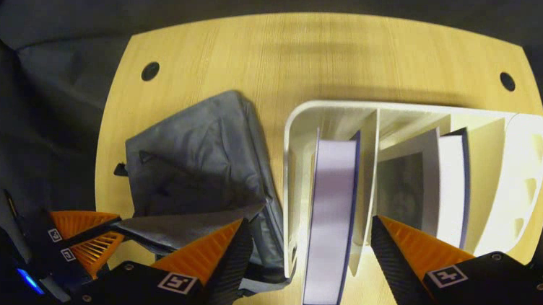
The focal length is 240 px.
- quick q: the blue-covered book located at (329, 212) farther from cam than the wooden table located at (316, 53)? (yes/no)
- no
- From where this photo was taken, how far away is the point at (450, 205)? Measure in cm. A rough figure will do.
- 13 centimeters
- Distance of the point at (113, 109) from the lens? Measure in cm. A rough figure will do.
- 48 centimeters
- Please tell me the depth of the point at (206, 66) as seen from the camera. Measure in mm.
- 442 millimeters
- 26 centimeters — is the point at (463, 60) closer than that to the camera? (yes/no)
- no
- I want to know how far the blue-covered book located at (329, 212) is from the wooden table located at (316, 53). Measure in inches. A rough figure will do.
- 15 inches
